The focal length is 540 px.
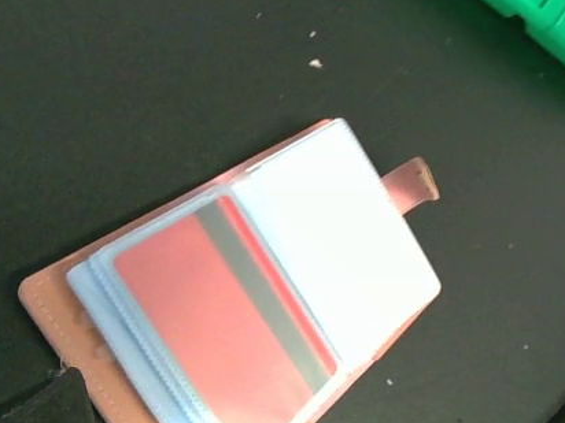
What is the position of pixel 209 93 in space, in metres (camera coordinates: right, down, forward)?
(-0.031, -0.051, 0.238)

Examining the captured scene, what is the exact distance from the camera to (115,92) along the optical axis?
216 mm

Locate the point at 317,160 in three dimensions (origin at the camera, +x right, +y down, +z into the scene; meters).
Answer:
(0.016, -0.022, 0.235)

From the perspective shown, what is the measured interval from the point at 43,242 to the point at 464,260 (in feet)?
0.679

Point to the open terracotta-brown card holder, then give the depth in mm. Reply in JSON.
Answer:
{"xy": [239, 341], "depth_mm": 197}

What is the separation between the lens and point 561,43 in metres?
0.381

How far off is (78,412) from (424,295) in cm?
18.2

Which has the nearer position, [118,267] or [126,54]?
[118,267]

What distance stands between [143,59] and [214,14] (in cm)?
4.6

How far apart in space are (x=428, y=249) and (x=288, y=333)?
0.104 m

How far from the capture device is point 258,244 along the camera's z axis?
21.5cm

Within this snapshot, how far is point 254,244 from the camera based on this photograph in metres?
0.213

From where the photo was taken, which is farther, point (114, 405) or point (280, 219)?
point (280, 219)

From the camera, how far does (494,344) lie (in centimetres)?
28.1

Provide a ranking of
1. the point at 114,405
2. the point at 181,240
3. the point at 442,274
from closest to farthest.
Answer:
the point at 114,405
the point at 181,240
the point at 442,274

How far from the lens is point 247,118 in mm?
244

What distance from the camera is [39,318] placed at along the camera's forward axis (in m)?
0.173

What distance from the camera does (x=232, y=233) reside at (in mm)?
210
